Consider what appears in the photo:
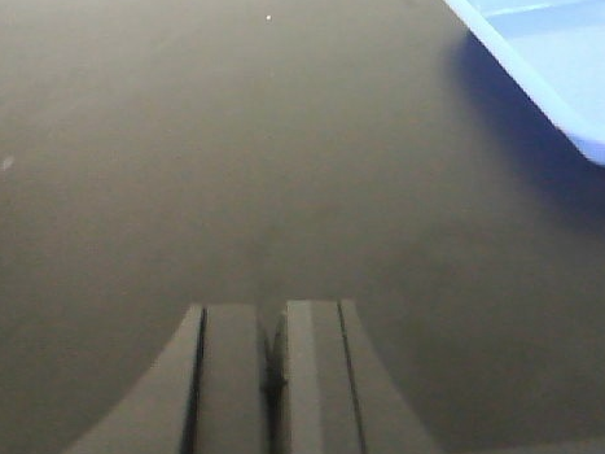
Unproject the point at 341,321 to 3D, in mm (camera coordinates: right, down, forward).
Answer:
(6, 15, 105)

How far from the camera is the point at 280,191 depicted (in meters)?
0.367

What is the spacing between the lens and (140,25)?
596 mm

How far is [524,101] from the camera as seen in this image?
1.342 feet

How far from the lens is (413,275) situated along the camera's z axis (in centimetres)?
30.4

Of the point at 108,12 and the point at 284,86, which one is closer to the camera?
the point at 284,86

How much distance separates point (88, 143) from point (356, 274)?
0.227 meters

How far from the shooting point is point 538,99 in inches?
14.04

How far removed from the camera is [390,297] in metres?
0.295

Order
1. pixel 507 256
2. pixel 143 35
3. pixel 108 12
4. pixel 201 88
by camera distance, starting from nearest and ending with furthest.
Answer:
1. pixel 507 256
2. pixel 201 88
3. pixel 143 35
4. pixel 108 12

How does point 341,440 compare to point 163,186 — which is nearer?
point 341,440

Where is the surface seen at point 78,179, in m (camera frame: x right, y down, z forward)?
(-0.142, -0.030, 0.400)

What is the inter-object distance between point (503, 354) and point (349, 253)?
0.087 m

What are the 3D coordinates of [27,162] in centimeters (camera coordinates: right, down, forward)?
(-18.5, -4.3, 42.2)

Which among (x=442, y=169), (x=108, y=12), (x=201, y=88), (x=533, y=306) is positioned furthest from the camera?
(x=108, y=12)

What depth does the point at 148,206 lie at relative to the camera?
369mm

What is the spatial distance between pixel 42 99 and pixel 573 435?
1.417ft

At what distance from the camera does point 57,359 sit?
0.944 feet

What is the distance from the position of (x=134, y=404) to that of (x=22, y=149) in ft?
1.308

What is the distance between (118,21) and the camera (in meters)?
0.609

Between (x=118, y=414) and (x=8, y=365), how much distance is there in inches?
9.29

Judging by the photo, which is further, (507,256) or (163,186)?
(163,186)

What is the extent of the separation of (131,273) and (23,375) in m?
0.070
